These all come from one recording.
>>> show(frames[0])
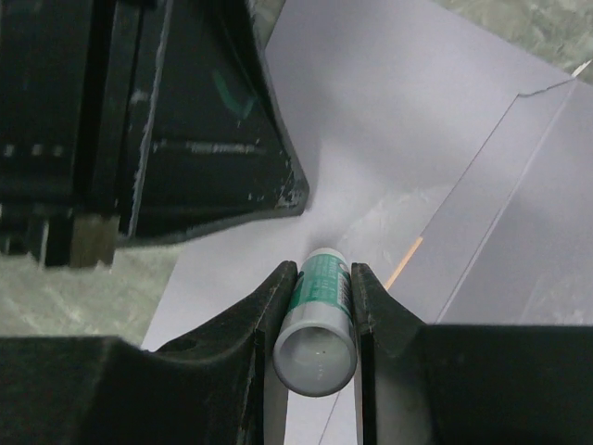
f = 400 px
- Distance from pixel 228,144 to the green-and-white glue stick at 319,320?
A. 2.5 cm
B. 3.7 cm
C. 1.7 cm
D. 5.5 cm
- D.
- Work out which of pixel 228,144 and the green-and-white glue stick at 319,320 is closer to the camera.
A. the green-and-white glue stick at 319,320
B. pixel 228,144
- A.
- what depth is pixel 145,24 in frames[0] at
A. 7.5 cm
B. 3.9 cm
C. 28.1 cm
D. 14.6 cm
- A.
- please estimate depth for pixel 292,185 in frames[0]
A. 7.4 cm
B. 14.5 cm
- B.
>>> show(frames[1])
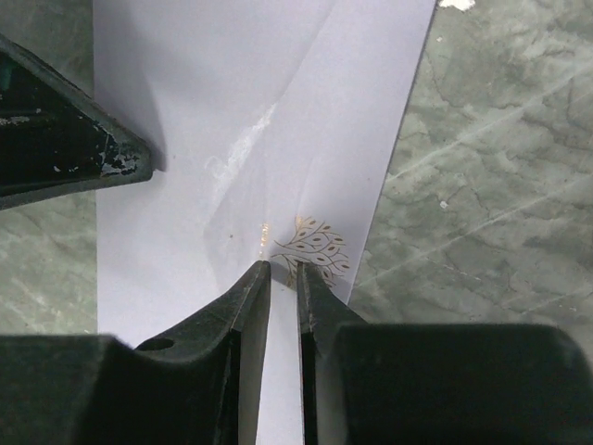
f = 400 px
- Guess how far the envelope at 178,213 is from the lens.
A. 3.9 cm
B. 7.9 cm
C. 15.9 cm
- C.
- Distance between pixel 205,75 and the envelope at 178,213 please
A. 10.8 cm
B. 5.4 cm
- B.
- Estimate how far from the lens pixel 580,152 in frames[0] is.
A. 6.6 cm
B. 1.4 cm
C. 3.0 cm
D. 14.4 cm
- D.
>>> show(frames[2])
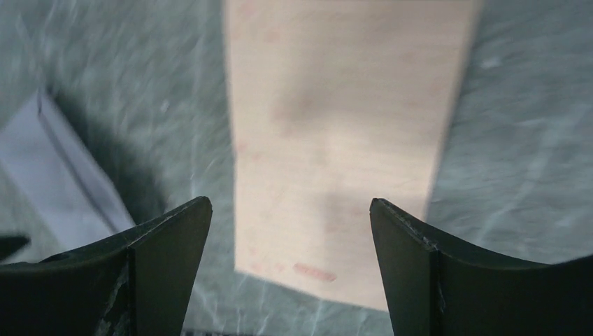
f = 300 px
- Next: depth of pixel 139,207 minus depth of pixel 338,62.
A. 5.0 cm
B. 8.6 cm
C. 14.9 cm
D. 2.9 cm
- B.
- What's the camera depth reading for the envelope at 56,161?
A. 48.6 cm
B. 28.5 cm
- B.
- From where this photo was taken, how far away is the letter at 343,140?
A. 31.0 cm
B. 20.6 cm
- B.
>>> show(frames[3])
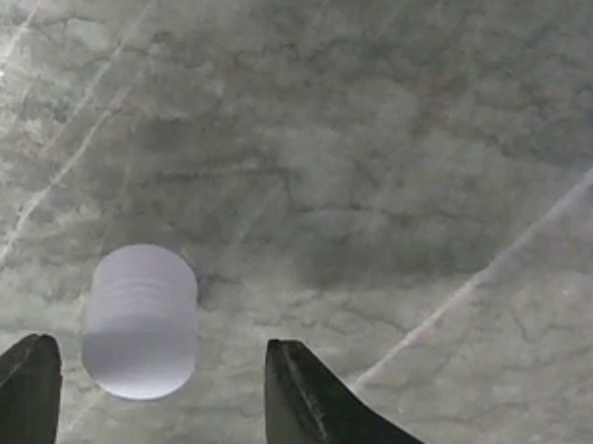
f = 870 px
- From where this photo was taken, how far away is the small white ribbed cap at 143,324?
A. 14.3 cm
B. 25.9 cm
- A.
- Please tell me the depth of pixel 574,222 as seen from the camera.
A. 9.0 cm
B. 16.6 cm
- B.
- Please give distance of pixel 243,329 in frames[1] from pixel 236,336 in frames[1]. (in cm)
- 0.6 cm
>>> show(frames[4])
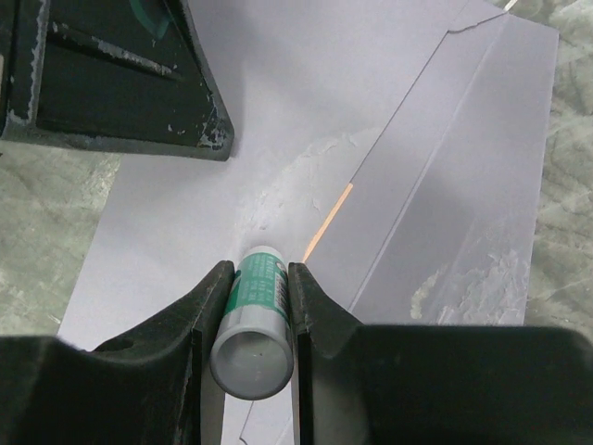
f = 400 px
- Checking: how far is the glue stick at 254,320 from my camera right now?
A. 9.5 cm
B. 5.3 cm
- A.
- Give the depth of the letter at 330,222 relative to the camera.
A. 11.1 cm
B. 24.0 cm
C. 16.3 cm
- C.
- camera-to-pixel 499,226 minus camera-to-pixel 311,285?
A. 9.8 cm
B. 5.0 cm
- B.
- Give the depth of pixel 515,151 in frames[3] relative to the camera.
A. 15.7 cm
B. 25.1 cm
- A.
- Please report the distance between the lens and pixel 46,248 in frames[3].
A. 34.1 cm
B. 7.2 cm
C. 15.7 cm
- C.
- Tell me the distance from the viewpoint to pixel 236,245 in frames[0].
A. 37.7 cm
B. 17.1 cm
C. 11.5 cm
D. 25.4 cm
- B.
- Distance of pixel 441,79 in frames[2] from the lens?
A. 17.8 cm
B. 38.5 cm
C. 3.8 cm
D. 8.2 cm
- A.
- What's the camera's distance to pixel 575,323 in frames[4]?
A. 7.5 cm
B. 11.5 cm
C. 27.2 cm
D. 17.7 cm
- D.
